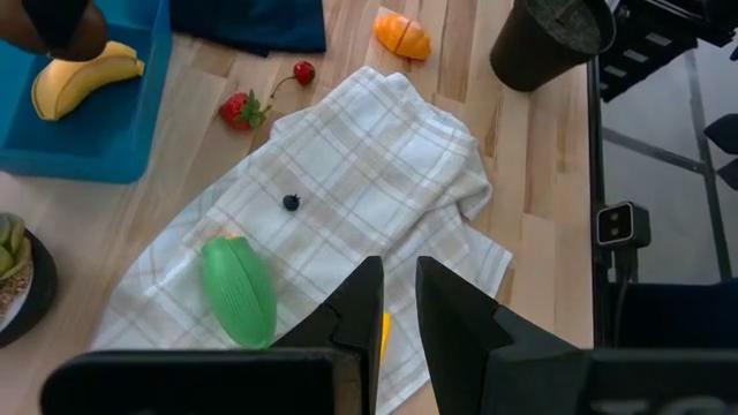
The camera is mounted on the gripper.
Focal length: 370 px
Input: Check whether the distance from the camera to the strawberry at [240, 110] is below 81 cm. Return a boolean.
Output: true
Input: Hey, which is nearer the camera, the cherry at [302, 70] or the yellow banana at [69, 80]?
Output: Between the cherry at [302, 70] and the yellow banana at [69, 80], the one closer to the camera is the yellow banana.
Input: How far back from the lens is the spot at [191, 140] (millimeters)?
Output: From the lens, the spot at [191, 140] is about 352 mm away.
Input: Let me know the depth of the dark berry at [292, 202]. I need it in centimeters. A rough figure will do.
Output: From the lens, the dark berry at [292, 202] is about 33 cm away.
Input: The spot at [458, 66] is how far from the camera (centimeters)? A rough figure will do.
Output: The camera sees the spot at [458, 66] at a depth of 47 cm.
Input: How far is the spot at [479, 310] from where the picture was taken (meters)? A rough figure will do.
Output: The camera sees the spot at [479, 310] at a depth of 0.07 m.
